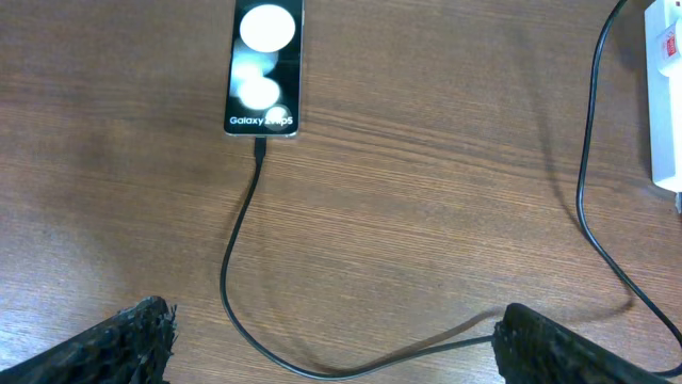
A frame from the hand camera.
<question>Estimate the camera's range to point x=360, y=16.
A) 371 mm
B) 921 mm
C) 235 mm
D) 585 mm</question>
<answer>A</answer>
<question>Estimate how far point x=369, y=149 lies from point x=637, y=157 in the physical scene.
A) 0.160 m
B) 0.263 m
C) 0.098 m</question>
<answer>B</answer>
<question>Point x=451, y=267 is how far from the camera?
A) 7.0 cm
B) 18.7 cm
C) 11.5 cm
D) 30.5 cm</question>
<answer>D</answer>
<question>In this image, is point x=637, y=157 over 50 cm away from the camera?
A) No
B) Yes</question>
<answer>A</answer>
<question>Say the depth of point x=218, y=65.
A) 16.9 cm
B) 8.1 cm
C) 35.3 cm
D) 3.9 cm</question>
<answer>C</answer>
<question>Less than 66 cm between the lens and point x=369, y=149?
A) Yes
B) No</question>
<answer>A</answer>
